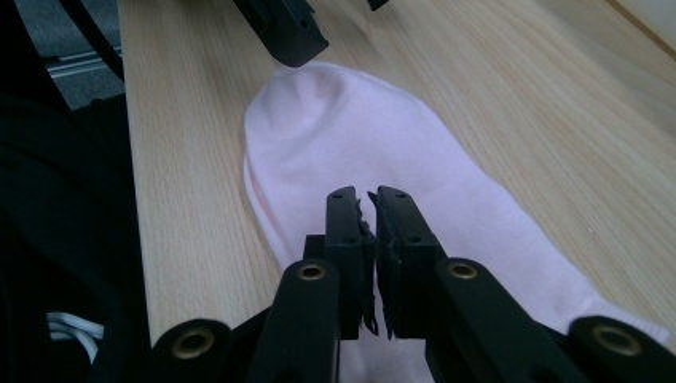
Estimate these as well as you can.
Can you measure the sock at x=383, y=134 to the spot at x=471, y=134? It's about 4.3 centimetres.
How far into the scene is the spot at x=102, y=205, counting from the camera? About 19.4 centimetres.
Work out how far the sock at x=383, y=134 is from the camera's viewpoint. Maybe 14.0 centimetres.
How far do you reckon the spot at x=228, y=281 is from the spot at x=536, y=90? roughly 16.5 centimetres
What distance is there between the spot at x=102, y=205 and the spot at x=651, y=134? 27.9 centimetres
